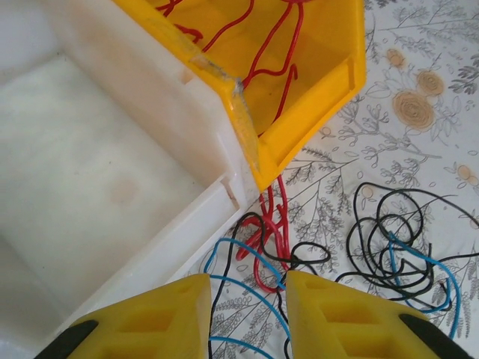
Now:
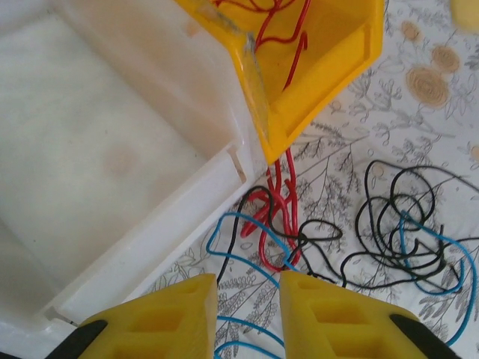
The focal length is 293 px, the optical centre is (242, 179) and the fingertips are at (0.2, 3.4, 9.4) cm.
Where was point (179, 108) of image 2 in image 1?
[177, 141]
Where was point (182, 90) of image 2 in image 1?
[179, 126]
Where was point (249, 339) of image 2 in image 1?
[246, 358]
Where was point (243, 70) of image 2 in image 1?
[233, 110]
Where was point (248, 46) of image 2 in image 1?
[237, 90]
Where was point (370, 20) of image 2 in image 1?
[352, 55]
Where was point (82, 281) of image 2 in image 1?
[89, 307]
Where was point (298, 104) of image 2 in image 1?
[287, 134]
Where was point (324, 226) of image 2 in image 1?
[316, 248]
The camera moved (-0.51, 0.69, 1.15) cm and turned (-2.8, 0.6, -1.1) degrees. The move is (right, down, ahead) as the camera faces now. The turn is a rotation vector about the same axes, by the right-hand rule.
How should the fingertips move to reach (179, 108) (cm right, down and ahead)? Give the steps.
Match in image 1: (177, 141)
Lens distortion: small
Corrected for the turn = (177, 141) rotated by (2.8, -0.6, 1.1) degrees = (174, 125)
Shift in y = 125 - 108 = 17 px
Pixels from centre = 125 - 179 = -54 px
Depth = (focal length × move down - pixels from centre × move ahead) / shift = (293 × 0.69 - (-54) × 1.15) / 17 = (202.17 - (-62.1)) / 17 = 264.27 / 17 = 15.5 cm
Right of the camera = (x - centre x) × depth / focal length = (179 - 242) × 15.5 / 293 = -3.3 cm
Down from the camera = (y - centre y) × depth / focal length = (108 - 179) × 15.5 / 293 = -3.8 cm
From the fingertips = (right, down, depth) - fingertips = (-3.3, -3.8, 15.5) - (0.2, 3.4, 9.4) = (-3.5, -7.2, 6.1) cm
Would closing now pinch that exact spot? no
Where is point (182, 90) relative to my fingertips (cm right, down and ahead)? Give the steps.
Match in image 1: (179, 126)
Lens distortion: small
Corrected for the turn = (179, 126) rotated by (2.8, -0.6, 1.1) degrees = (176, 110)
Shift in y = 110 - 90 = 20 px
Pixels from centre = 110 - 179 = -69 px
Depth = (focal length × move down - pixels from centre × move ahead) / shift = (293 × 0.69 - (-69) × 1.15) / 20 = (202.17 - (-79.35)) / 20 = 281.52 / 20 = 14.1 cm
Right of the camera = (x - centre x) × depth / focal length = (182 - 242) × 14.1 / 293 = -2.9 cm
Down from the camera = (y - centre y) × depth / focal length = (90 - 179) × 14.1 / 293 = -4.3 cm
From the fingertips = (right, down, depth) - fingertips = (-2.9, -4.3, 14.1) - (0.2, 3.4, 9.4) = (-3.1, -7.7, 4.7) cm
Would closing now pinch that exact spot? no
